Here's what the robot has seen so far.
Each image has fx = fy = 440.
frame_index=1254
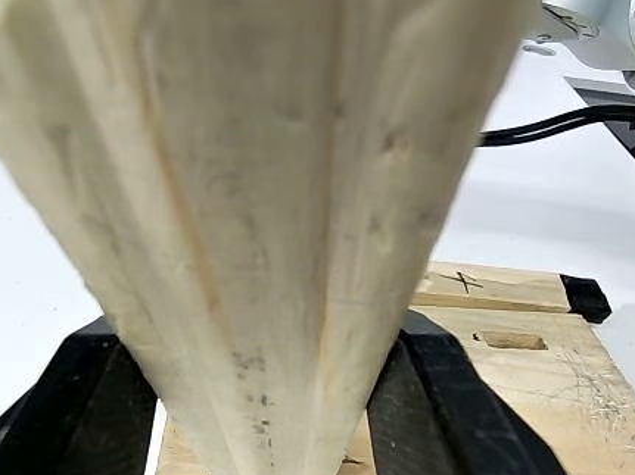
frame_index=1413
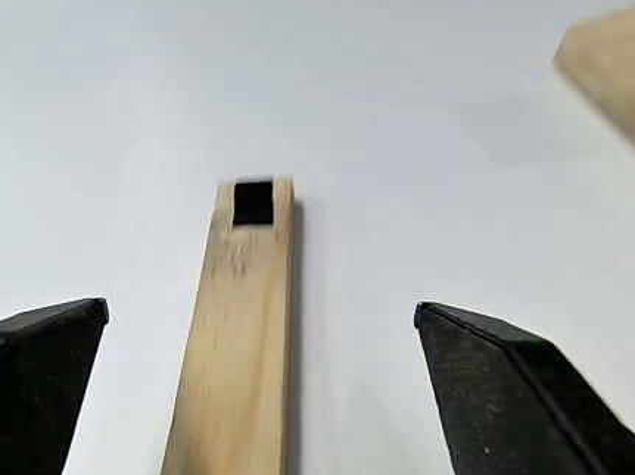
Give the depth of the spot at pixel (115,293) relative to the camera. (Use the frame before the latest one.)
5.4 centimeters

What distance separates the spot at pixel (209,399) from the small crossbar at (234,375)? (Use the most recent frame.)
0.8 centimeters

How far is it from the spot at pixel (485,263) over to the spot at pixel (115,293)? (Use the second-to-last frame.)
34.3 centimeters

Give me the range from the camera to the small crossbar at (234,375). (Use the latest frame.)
11.0 centimeters

